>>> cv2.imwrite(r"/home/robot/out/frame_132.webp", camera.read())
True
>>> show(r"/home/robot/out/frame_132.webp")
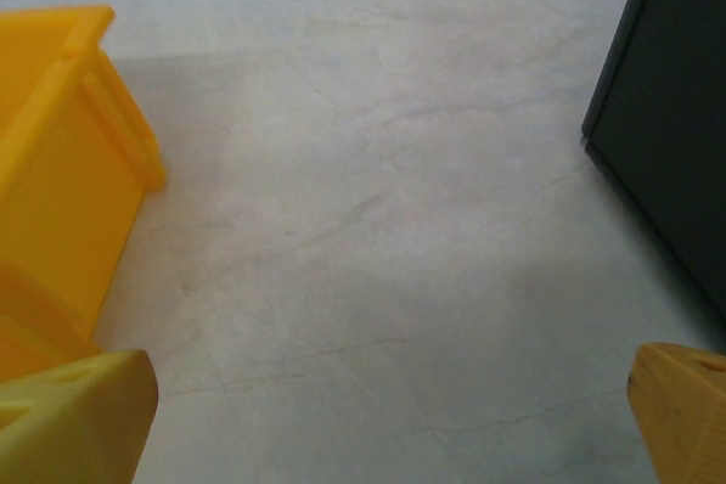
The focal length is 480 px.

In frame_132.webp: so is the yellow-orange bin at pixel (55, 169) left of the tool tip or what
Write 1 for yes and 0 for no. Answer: 1
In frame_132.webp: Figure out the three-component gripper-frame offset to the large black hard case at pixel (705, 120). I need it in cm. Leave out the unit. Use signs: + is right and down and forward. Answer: 9.7, -2.9, 7.3
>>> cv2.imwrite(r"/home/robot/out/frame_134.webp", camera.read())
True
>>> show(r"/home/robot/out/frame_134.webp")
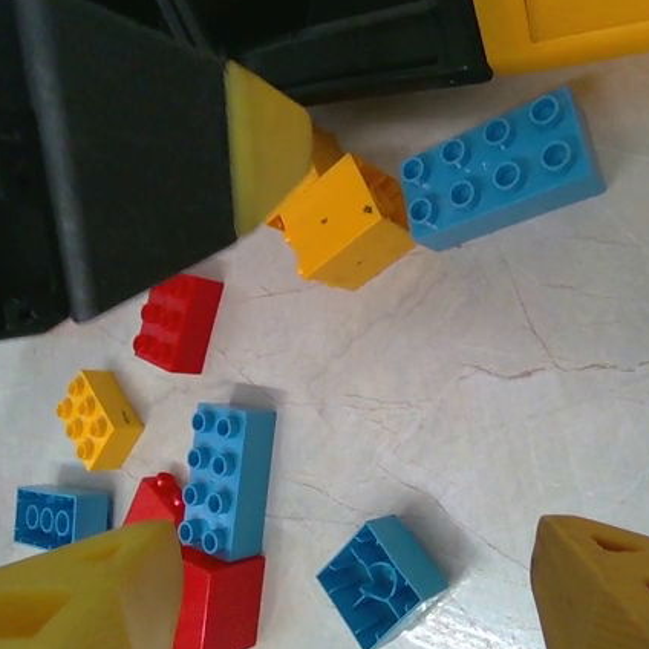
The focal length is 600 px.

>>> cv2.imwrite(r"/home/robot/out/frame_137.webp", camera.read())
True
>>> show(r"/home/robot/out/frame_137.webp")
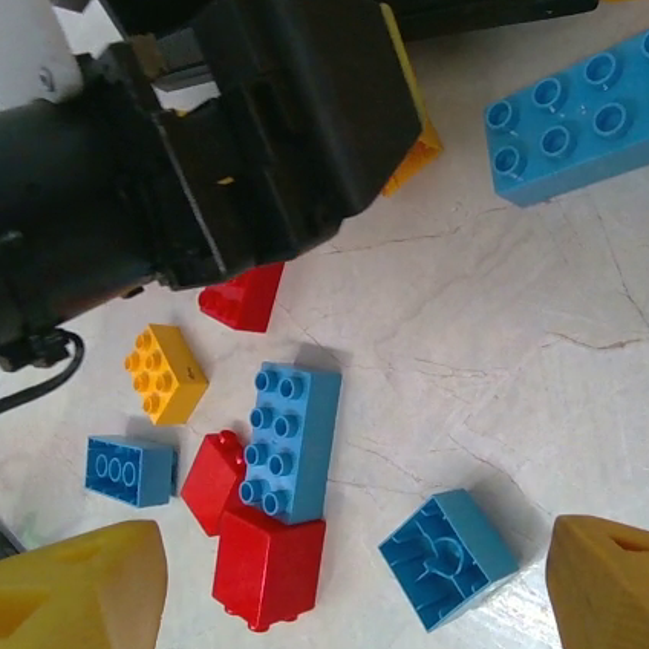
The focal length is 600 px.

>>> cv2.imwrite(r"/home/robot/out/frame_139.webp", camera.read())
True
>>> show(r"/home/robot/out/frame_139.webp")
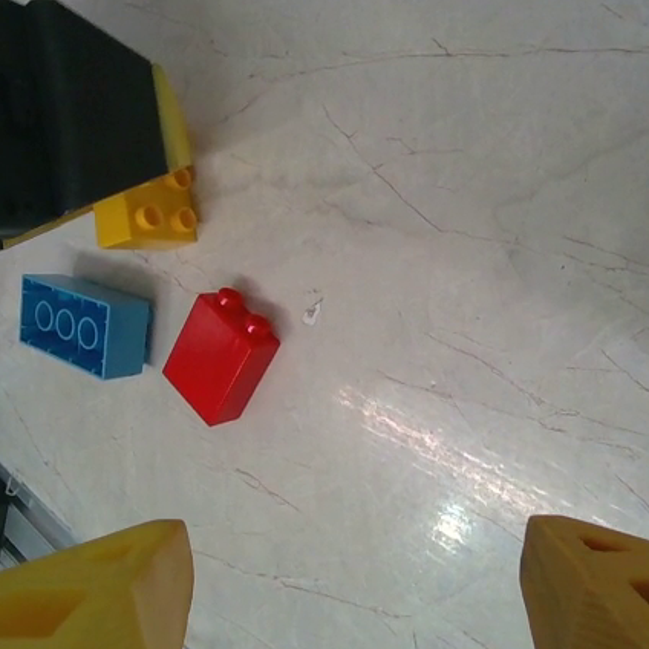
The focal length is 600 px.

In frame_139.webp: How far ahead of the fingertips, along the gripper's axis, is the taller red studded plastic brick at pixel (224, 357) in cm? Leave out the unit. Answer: 11.8
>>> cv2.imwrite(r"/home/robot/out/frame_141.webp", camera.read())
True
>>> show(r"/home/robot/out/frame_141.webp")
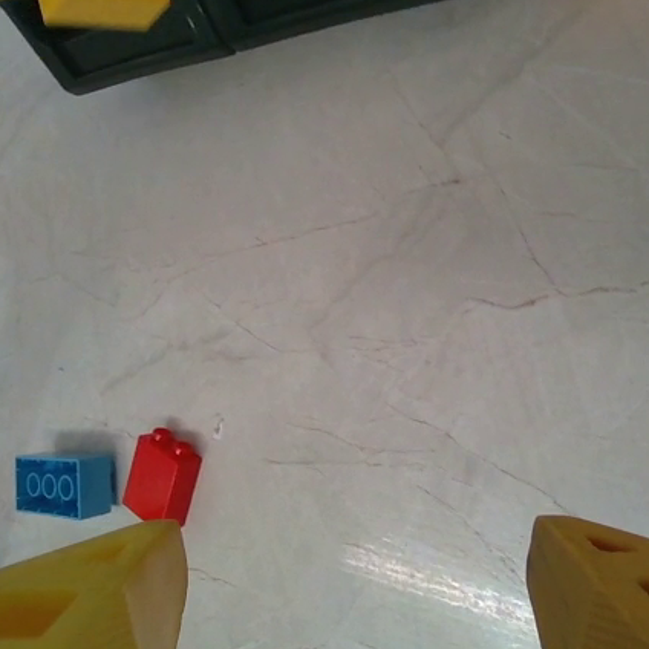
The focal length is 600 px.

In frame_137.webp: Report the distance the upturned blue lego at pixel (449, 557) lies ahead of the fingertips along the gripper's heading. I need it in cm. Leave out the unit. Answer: 8.1
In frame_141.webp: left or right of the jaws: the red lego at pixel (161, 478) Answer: left
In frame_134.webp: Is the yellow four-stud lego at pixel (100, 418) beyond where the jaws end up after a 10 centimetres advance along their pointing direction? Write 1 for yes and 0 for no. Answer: 1
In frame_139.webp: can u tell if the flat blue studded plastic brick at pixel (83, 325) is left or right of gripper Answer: left
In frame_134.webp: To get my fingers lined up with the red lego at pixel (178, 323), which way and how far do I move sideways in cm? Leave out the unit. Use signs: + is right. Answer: -8.2
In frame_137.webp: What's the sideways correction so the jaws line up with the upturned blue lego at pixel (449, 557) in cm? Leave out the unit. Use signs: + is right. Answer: 3.4
